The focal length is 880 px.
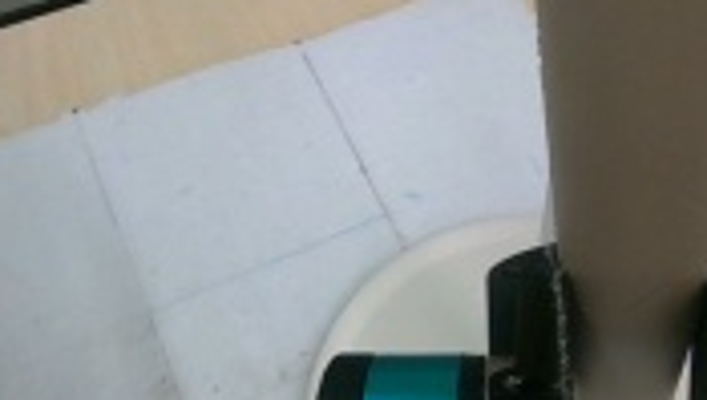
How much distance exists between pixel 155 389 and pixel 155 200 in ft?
0.346

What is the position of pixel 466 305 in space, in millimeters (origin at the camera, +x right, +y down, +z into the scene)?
(55, 50, 420)

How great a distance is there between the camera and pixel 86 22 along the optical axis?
586 millimetres

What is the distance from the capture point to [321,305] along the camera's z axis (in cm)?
44.3

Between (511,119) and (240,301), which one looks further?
(511,119)

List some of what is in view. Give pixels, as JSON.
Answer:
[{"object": "handle", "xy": [684, 2]}]

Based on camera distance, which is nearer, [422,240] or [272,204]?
[422,240]

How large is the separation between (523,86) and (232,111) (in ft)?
0.529

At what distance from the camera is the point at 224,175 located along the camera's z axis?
49.1 centimetres

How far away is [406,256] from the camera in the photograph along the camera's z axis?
17.30 inches

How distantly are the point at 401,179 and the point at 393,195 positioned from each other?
1.1cm

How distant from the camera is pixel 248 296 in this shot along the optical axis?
45.1cm

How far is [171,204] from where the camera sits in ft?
1.593

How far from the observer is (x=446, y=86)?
1.656 ft

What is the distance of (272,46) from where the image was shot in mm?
557

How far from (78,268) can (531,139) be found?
0.790 feet

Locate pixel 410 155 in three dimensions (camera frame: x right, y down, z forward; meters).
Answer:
(0.032, -0.024, 0.484)
